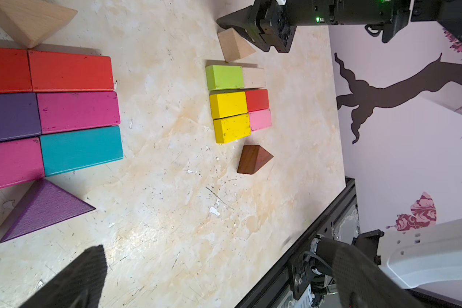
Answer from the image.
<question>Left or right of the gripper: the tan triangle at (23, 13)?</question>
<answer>The tan triangle at (23, 13) lies to the gripper's left.</answer>
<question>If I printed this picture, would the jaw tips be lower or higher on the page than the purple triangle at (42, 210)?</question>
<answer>In the picture, the jaw tips appear lower than the purple triangle at (42, 210).</answer>
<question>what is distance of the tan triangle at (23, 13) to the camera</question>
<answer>The z-distance from the camera to the tan triangle at (23, 13) is 6.4 inches.</answer>
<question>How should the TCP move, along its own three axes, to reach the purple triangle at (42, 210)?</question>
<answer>In the end effector's own frame, reaching the purple triangle at (42, 210) takes a move of 4.6 inches to the left, 1.4 inches down and 2.4 inches forward.</answer>
